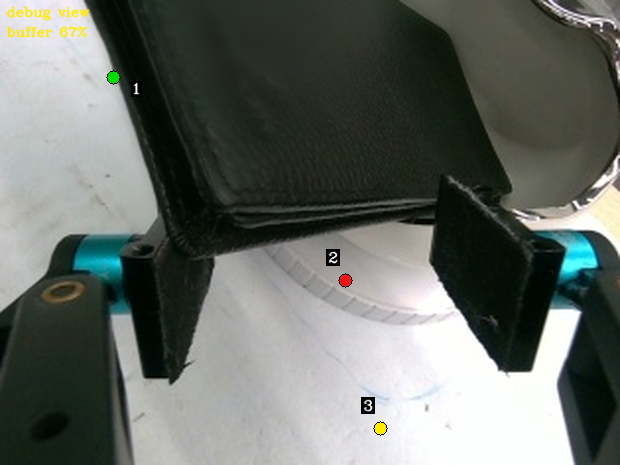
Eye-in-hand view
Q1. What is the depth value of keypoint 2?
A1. 7.6 in

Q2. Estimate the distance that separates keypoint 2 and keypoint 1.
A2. 6.3 in

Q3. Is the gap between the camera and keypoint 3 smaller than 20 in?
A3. yes

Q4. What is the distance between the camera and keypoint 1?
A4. 8.6 in

